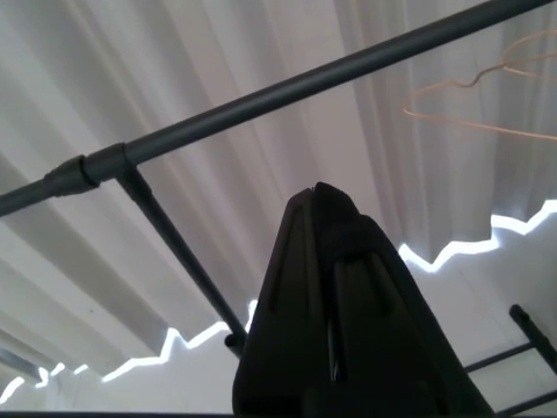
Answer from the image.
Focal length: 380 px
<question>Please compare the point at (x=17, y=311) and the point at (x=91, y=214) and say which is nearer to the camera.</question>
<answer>The point at (x=91, y=214)</answer>
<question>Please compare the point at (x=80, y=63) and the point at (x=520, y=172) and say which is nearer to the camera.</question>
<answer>The point at (x=80, y=63)</answer>
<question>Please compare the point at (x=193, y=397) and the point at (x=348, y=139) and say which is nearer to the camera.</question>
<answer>The point at (x=348, y=139)</answer>
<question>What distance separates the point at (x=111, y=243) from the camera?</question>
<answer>117.7 cm</answer>
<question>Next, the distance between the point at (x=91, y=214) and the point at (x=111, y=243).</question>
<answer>13.1 cm</answer>
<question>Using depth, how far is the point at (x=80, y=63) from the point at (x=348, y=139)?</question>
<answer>69.6 cm</answer>
